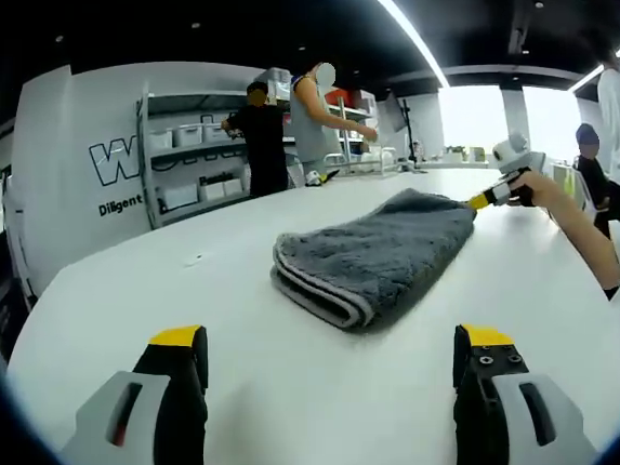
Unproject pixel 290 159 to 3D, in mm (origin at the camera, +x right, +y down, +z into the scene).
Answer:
(-325, -1169, 3558)

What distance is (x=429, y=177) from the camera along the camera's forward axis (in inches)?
42.97

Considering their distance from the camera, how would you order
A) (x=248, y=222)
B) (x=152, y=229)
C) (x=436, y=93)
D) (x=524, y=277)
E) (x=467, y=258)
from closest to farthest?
1. (x=524, y=277)
2. (x=467, y=258)
3. (x=248, y=222)
4. (x=152, y=229)
5. (x=436, y=93)

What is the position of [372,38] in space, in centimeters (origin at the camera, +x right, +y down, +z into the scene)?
(94.1, -317.8, 264.1)

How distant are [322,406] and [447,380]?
0.076 m

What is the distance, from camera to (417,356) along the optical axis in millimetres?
126

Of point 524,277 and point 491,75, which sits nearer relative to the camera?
point 524,277

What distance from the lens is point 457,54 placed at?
2.848 metres

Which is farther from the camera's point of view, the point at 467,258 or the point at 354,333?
the point at 467,258

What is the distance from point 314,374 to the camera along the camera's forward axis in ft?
0.426

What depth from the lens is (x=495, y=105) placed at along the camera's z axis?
3592mm

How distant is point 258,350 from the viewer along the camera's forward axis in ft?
0.520

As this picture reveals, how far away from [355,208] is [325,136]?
107.1 cm

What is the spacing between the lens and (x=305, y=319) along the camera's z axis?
19.1 cm

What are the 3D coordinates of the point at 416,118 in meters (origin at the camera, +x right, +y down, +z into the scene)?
(2.828, -3.119, 5.204)

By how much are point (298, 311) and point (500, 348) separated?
0.169 m

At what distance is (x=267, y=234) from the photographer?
47.3 cm

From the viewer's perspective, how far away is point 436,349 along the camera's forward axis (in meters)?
0.125

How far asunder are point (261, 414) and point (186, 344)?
0.064 m

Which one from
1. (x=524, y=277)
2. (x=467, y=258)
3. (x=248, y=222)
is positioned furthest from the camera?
(x=248, y=222)

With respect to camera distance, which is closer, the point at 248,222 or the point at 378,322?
the point at 378,322

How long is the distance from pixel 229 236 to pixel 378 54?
459.4 centimetres

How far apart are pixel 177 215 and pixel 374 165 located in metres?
1.777
